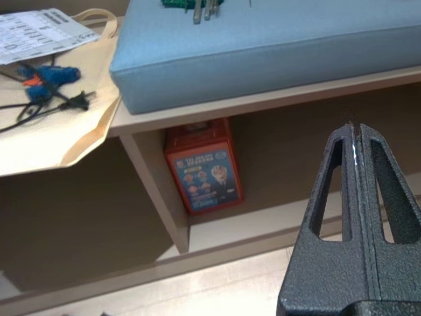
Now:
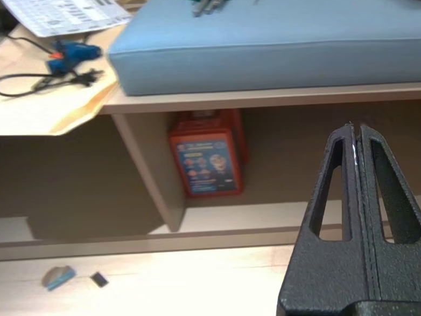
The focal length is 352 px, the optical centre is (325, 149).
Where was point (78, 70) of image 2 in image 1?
[66, 94]
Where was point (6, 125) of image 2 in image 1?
[4, 164]
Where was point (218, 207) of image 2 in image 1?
[224, 220]
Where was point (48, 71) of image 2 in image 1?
[29, 100]
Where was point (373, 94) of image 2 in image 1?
[380, 82]
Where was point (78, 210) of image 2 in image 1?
[65, 251]
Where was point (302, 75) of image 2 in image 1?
[313, 71]
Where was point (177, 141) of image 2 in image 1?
[176, 158]
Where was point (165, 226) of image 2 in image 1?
[173, 249]
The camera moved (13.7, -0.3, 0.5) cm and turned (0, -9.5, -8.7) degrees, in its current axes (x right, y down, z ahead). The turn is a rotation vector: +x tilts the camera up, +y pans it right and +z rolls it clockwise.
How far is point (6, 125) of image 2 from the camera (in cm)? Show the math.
Match in image 1: (4, 164)
Lens distortion: too large to triangulate
Depth by eye ~ 52.7 cm
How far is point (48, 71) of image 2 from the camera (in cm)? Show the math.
Match in image 1: (29, 100)
Lens distortion: too large to triangulate
Depth by eye ~ 65.2 cm
